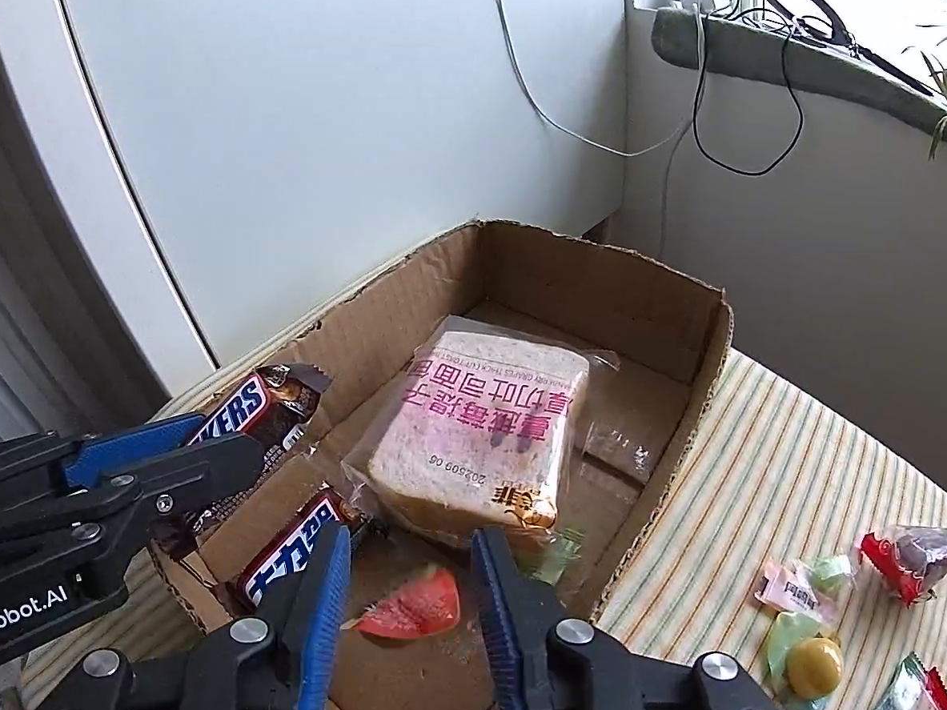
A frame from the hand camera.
[INFO] the wrapped bread slice @ (475, 435) grip opening (cm): 8.2
[INFO] the red-orange snack packet @ (415, 604) depth estimate (cm): 19.0
[INFO] the wrapped bread slice @ (475, 435) distance to camera (cm): 19.8
